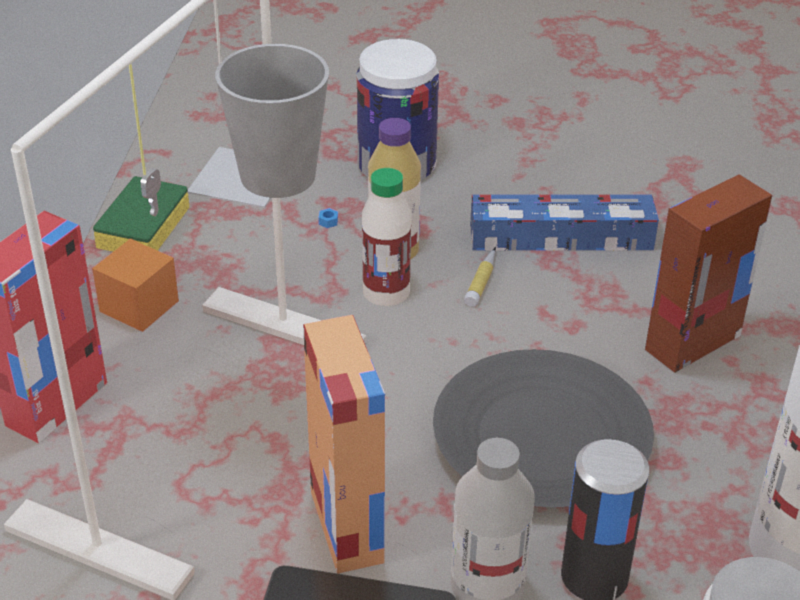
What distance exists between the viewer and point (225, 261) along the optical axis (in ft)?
4.534

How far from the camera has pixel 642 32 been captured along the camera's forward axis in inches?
68.70

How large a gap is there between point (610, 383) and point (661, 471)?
10.0 centimetres

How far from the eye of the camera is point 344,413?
3.186 ft

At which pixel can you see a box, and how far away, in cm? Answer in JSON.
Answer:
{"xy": [706, 271], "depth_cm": 119.8}

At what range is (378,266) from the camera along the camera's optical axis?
1302 millimetres

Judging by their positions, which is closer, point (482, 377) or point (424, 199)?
point (482, 377)

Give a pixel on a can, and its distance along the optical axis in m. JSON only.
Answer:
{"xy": [603, 519], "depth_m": 0.997}

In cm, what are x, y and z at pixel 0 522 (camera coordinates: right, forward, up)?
(-32.5, 112.0, -18.1)

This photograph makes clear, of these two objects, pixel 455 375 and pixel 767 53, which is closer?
pixel 455 375

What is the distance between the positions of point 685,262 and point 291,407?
0.368 metres

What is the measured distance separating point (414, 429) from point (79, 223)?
1.729m

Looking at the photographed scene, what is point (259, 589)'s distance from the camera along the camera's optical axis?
1071 mm

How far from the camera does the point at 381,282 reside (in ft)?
4.310

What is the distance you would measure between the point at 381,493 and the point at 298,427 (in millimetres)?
188

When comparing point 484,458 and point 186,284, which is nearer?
point 484,458

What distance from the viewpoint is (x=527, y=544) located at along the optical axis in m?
1.028

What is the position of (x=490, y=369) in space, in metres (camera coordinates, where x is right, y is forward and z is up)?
(0.082, 1.244, -0.063)

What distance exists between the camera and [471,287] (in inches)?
52.54
